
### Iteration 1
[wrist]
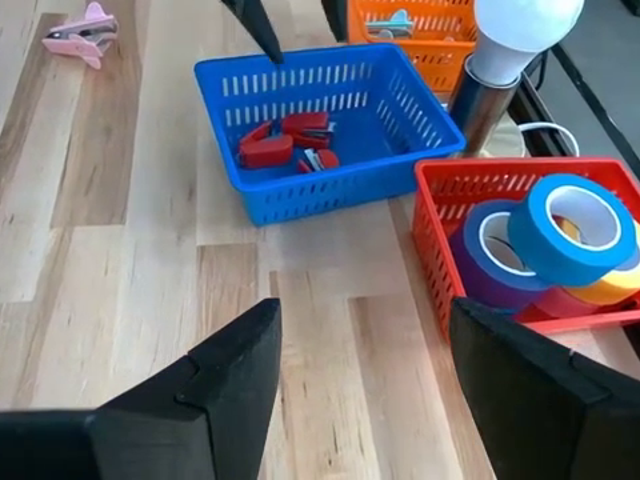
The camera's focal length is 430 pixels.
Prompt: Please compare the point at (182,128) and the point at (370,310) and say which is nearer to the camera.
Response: point at (370,310)

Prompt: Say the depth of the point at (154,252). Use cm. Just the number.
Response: 27.0

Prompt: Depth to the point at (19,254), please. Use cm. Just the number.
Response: 25.8


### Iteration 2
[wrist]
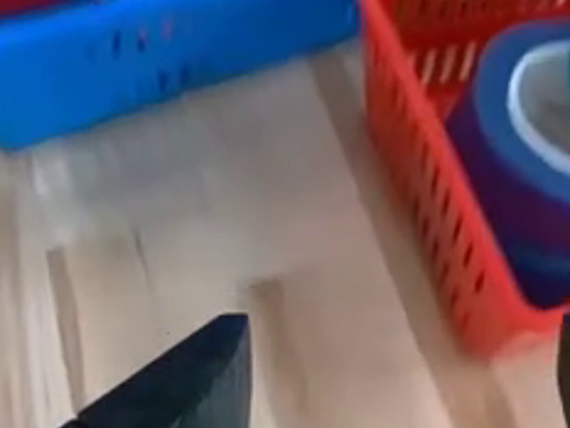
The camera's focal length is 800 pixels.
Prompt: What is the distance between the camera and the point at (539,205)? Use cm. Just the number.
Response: 18.9

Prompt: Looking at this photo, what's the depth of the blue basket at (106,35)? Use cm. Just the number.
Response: 20.5

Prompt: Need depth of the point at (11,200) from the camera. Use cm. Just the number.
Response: 22.6

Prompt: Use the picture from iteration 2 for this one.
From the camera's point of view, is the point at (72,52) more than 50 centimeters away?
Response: nope

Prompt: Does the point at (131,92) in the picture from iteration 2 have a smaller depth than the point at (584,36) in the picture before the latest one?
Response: yep

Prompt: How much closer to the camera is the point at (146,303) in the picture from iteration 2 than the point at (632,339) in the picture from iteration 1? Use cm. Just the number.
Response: 6.1

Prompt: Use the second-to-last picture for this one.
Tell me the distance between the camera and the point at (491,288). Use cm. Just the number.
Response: 23.7

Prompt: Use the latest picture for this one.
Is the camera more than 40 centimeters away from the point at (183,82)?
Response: nope

